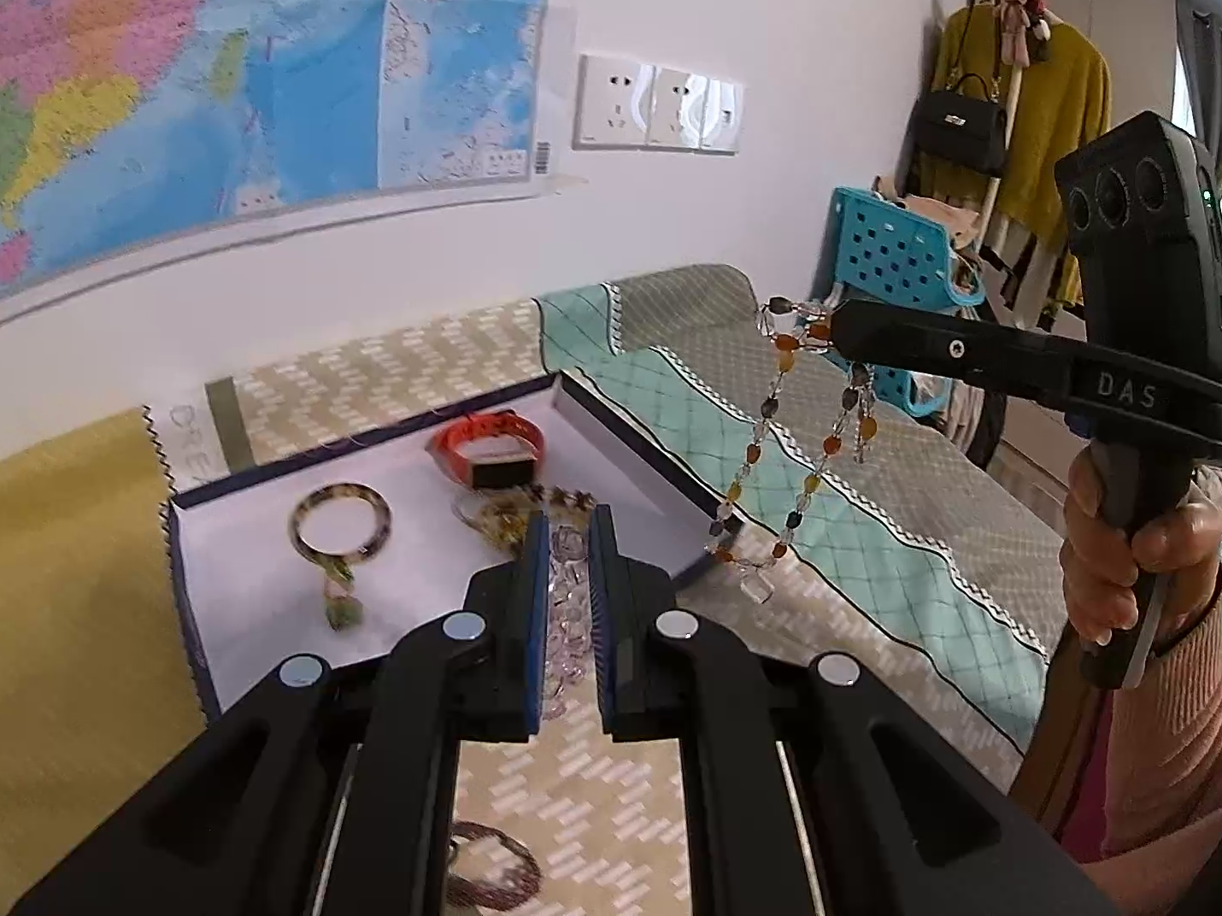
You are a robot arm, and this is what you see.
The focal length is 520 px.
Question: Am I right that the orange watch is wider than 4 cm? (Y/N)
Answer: Y

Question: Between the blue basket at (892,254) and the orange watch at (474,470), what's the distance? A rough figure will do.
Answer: Around 78 cm

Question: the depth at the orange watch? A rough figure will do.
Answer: Around 32 cm

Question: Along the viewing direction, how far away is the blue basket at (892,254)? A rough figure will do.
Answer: Around 73 cm

